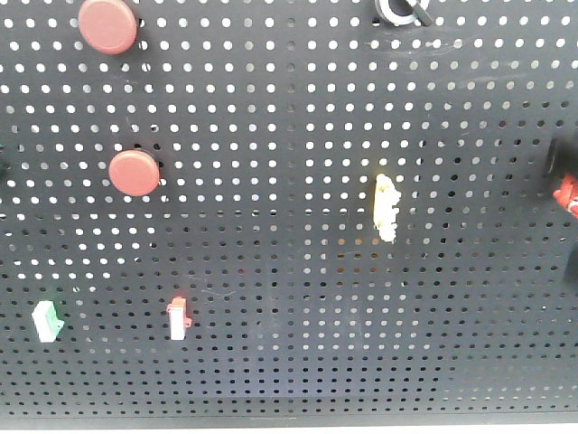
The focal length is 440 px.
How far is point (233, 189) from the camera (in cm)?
38.9
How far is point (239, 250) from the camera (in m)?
0.42
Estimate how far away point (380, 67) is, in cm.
34.6
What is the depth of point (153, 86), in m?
0.35
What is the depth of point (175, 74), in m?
0.34
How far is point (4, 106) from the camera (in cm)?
35.0
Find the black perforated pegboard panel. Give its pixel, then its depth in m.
(468, 312), 0.451 m
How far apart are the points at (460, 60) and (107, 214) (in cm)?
32.2
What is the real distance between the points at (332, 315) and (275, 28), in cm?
27.3
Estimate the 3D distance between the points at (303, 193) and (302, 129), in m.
0.06
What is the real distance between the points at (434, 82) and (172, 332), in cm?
33.0
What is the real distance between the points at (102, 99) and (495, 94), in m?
0.31
